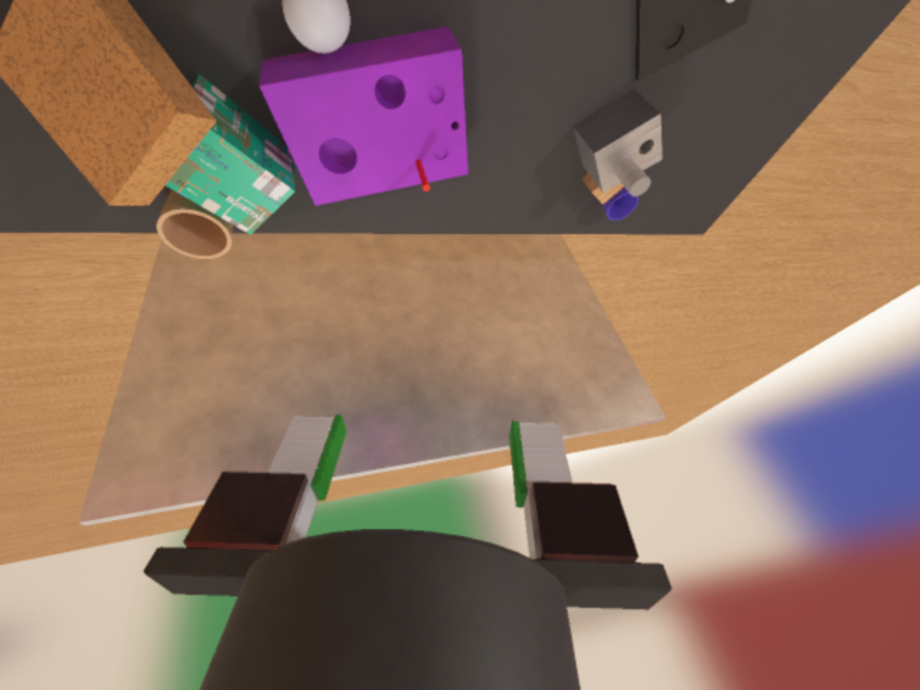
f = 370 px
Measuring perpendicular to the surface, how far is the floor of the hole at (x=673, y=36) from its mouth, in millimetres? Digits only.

4

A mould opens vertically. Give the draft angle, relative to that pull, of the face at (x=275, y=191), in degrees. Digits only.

90

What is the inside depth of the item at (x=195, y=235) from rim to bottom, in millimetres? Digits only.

65

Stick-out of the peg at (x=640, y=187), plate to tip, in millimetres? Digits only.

42

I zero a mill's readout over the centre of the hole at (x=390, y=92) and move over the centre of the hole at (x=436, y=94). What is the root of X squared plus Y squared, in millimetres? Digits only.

46

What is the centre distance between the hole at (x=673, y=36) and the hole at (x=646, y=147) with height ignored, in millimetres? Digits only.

95

